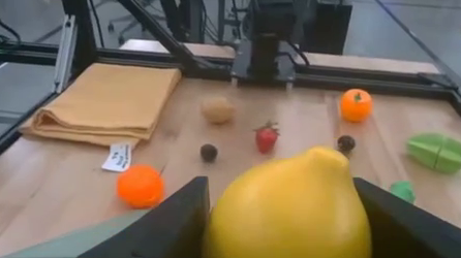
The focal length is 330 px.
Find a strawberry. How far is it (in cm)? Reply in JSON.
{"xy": [268, 131], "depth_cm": 48.5}
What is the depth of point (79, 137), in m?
0.474
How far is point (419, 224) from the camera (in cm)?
7.3
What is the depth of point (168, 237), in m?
0.067
